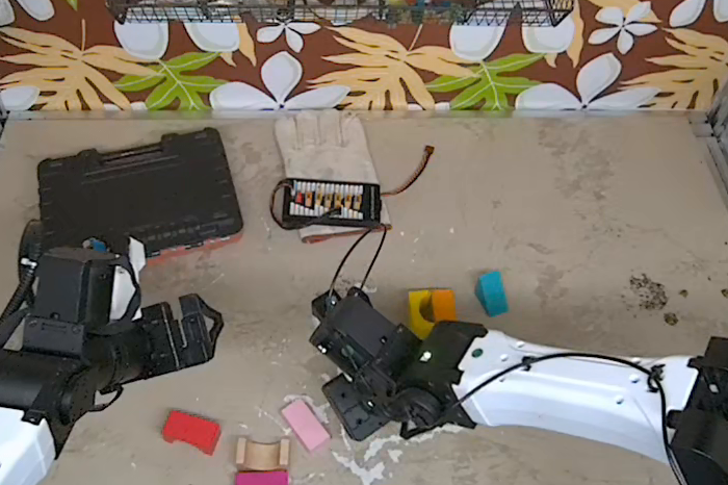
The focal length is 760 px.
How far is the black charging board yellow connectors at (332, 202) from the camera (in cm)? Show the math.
Edges: (281, 202), (384, 202)
Real span ≈ 14.7 cm
Span in the image = 384 - 281 = 103 px
Distance = focal length * real span / span in the image = 760 * 14.7 / 103 = 108.5 cm
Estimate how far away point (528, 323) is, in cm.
99.9
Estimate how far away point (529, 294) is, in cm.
102.0
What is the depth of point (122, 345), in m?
0.68
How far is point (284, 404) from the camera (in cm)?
91.6
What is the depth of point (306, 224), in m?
1.06
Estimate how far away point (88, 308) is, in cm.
62.9
